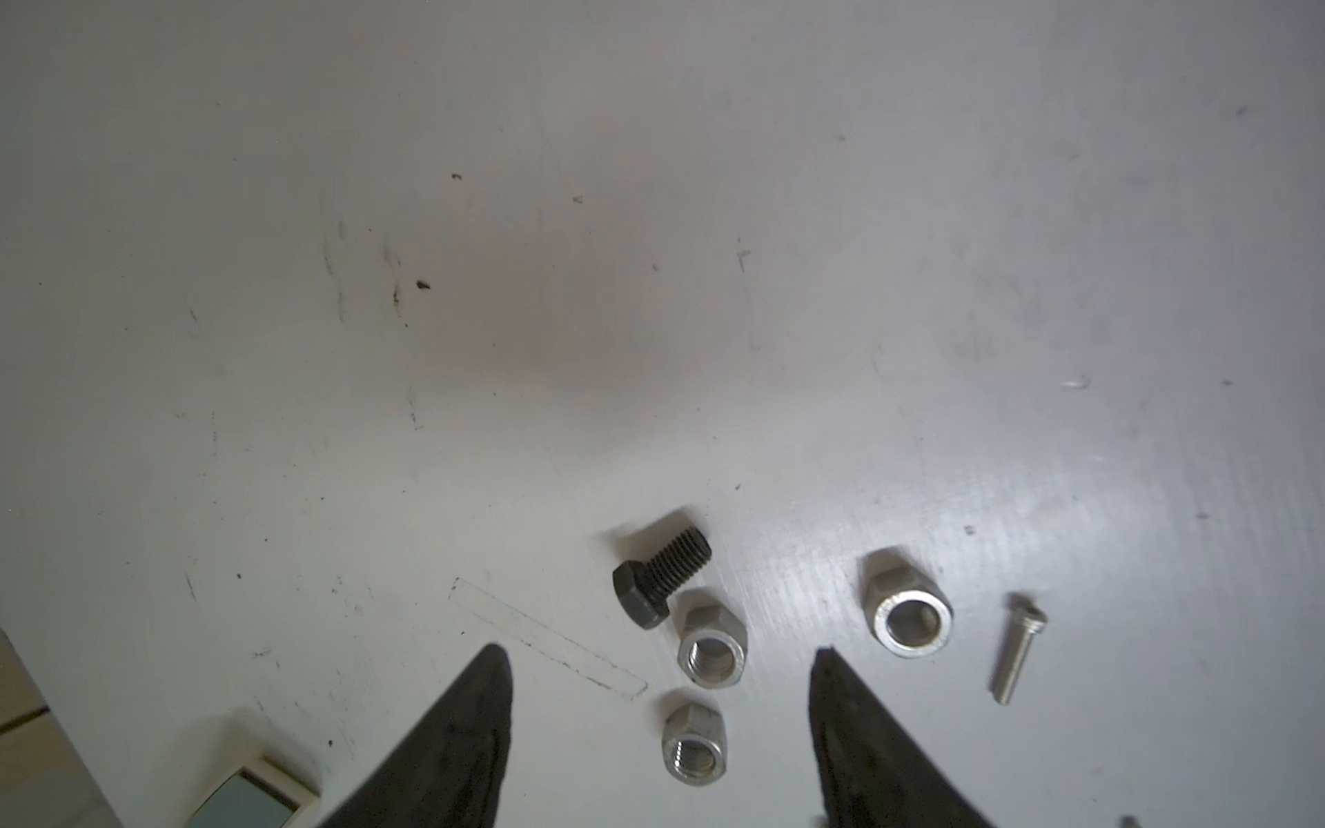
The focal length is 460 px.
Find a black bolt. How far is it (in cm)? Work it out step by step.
Location: (646, 582)
Edges: (621, 604), (711, 556)
Size in the image = √((711 − 621)² + (604 − 556)²) = 102 px
Actual size ≈ 3.5 cm
Distance from the camera = focal length × actual size ÷ size in the image = 460 × 3.5 ÷ 102 = 15.8 cm
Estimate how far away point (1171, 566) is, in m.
0.146
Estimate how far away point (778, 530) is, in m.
0.167
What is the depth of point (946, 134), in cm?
13.3
